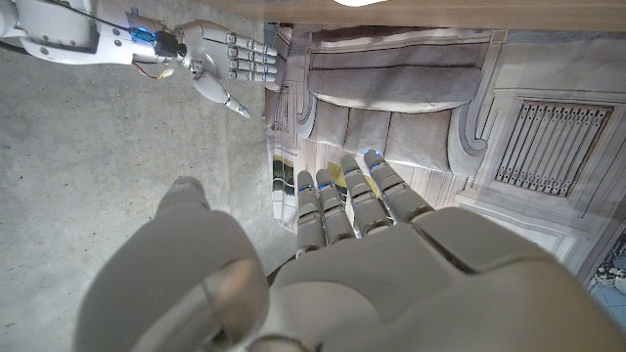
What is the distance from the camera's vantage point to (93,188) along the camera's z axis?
701 mm

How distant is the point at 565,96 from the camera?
0.470 meters

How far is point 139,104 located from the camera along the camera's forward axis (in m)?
0.720

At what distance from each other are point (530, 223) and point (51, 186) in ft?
4.255

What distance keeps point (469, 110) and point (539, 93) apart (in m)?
0.127

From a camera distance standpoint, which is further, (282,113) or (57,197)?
(282,113)

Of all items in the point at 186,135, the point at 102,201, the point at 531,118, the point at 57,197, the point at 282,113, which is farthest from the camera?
the point at 282,113

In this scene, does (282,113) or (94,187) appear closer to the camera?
(94,187)

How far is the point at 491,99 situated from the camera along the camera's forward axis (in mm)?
543

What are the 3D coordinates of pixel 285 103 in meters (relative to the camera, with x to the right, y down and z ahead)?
(-0.108, -0.330, 0.978)

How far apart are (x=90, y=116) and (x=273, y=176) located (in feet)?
2.331

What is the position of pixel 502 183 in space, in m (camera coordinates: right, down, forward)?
(0.503, 0.001, 0.568)

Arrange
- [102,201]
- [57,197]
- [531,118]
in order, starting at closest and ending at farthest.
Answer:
1. [531,118]
2. [57,197]
3. [102,201]

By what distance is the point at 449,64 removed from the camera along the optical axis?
1.888ft

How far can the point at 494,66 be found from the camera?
0.524 metres

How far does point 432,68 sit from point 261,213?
115.1cm

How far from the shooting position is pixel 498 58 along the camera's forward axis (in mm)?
517

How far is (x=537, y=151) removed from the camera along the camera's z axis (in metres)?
0.514

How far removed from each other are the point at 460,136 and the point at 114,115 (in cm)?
102.5

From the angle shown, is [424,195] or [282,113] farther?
[282,113]

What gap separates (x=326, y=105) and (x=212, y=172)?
0.595 m

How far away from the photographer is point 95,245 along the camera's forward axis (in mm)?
761

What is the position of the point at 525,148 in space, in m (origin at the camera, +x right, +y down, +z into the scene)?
(0.523, -0.078, 0.527)
